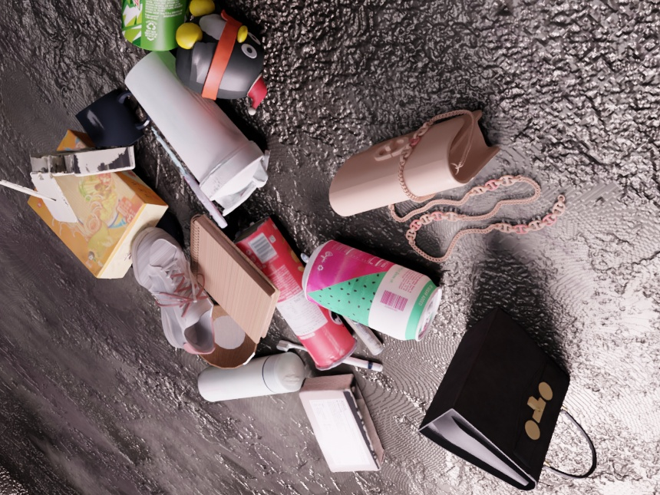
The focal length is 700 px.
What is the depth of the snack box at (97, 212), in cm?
110.1
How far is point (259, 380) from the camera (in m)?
1.202
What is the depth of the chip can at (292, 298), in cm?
102.4
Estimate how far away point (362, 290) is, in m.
0.875
